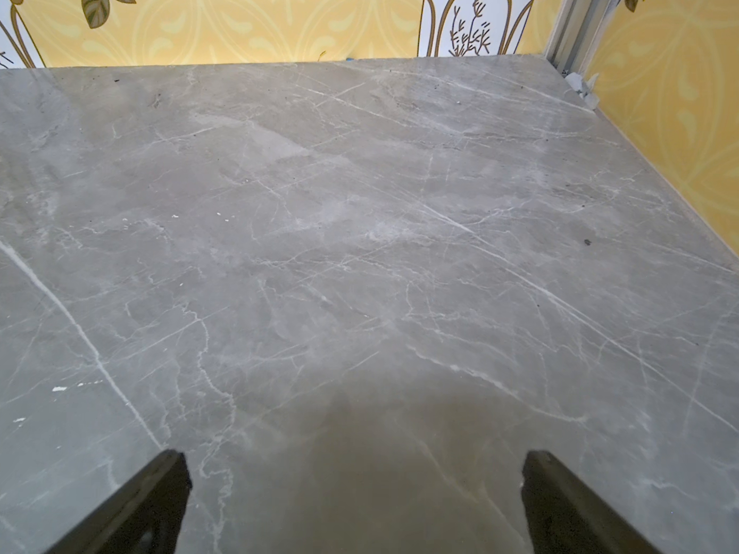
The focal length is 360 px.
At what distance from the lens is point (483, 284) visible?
0.721 feet

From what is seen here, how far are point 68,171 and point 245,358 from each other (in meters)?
0.219

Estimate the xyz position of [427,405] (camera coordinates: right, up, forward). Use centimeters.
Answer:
(2.7, -5.7, 17.4)

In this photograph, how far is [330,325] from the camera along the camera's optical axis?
0.195 m

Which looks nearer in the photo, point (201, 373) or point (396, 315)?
point (201, 373)

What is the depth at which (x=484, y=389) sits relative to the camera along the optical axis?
0.181 meters

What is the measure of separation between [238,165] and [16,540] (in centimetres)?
23.0

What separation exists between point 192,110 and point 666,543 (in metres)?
0.409

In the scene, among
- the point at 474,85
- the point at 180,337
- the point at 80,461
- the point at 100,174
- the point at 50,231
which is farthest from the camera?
the point at 474,85

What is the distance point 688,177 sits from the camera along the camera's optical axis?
1.033 ft

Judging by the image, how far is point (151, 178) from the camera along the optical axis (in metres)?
0.260

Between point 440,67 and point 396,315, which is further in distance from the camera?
point 440,67

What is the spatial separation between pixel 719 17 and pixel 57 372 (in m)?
0.503

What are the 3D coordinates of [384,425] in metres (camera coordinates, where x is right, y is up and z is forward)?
(0.007, -0.063, 0.168)

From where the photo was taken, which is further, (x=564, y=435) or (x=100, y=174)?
(x=100, y=174)

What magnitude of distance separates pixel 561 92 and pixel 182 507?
449mm

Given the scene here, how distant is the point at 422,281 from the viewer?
217mm

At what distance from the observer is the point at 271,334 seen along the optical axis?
7.43 inches

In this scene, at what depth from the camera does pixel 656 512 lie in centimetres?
15.6

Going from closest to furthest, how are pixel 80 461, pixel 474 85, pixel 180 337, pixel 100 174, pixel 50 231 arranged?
pixel 80 461 < pixel 180 337 < pixel 50 231 < pixel 100 174 < pixel 474 85

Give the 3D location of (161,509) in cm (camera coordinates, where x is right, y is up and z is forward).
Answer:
(-4.2, -4.4, 7.1)

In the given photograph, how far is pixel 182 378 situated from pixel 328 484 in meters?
0.084

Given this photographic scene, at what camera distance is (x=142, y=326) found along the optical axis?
0.186m
